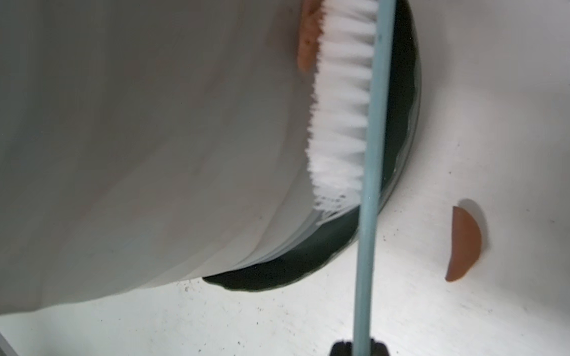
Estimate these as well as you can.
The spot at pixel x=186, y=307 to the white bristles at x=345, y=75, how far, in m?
0.229 meters
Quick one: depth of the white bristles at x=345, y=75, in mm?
89 millimeters
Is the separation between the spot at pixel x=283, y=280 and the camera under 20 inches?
Yes
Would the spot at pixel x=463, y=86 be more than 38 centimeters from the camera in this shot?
No
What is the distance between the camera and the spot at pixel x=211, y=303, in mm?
255 millimeters
